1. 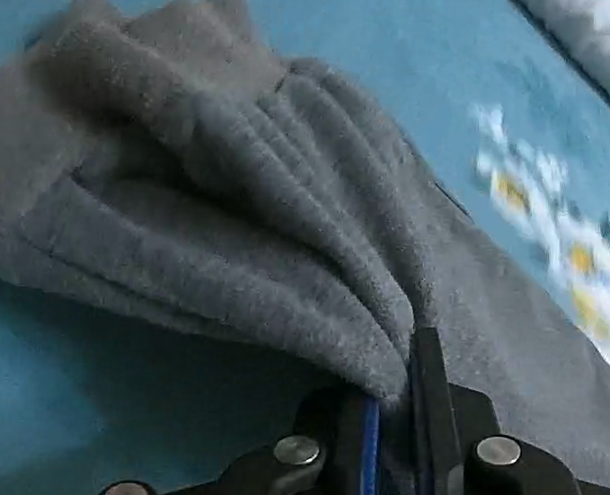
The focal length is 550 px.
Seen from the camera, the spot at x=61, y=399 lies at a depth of 13.9 centimeters.
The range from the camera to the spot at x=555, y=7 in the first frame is 38.3 centimeters.
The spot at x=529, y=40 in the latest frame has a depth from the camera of 38.3 centimeters.
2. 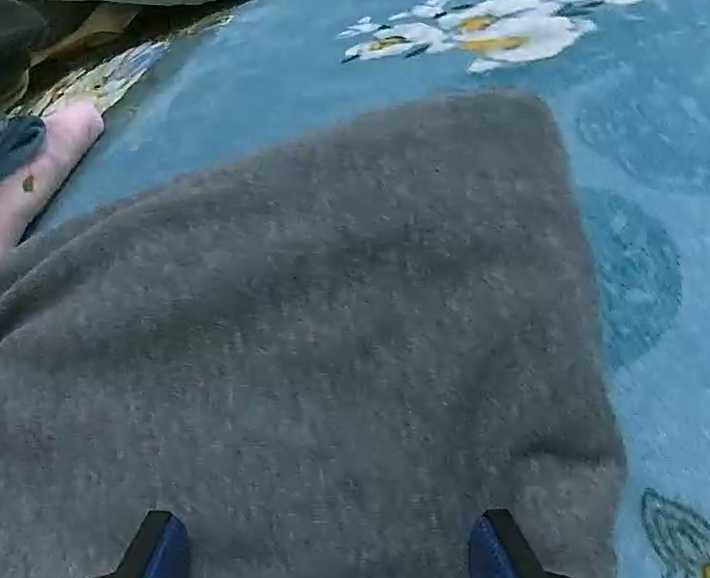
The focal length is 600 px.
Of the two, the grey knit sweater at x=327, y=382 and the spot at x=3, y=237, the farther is the spot at x=3, y=237.
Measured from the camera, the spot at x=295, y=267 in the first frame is 11.4 centimeters away.
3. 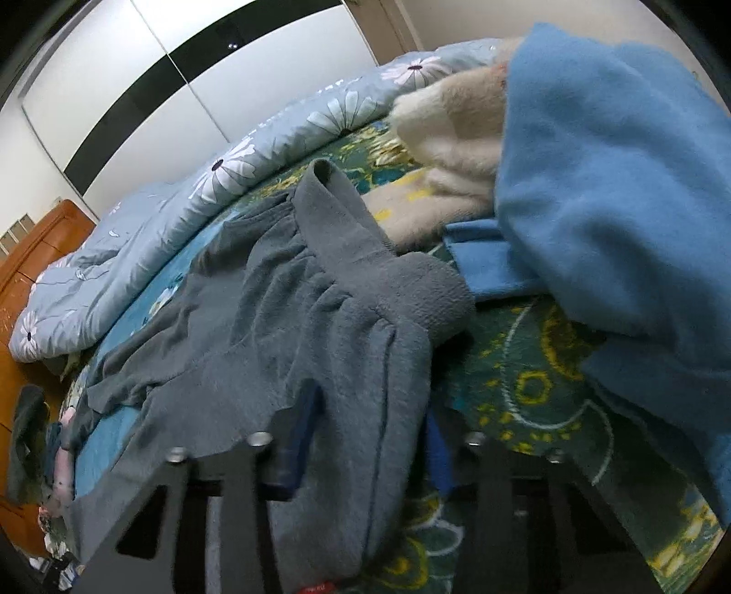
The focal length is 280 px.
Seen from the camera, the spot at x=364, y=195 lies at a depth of 24.5 centimeters.
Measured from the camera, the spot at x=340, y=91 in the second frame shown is 35.4 centimeters away.
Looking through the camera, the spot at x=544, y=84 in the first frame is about 36.6 centimeters away.
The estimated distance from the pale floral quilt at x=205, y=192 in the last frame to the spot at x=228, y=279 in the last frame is 31.6 centimeters.
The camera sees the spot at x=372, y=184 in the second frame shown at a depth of 16.4 centimeters.
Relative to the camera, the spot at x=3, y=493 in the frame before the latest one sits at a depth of 14.4 centimeters.
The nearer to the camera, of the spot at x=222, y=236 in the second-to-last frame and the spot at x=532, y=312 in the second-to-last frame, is the spot at x=532, y=312 in the second-to-last frame.
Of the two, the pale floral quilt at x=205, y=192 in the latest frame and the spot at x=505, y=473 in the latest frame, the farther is the pale floral quilt at x=205, y=192 in the latest frame.
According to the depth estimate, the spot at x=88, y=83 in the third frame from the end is 12.7 centimeters from the camera.
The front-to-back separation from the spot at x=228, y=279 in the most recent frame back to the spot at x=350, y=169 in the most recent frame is 6.2 centimeters.
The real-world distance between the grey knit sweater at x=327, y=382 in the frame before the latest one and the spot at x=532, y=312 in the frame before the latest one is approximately 5.2 centimeters.
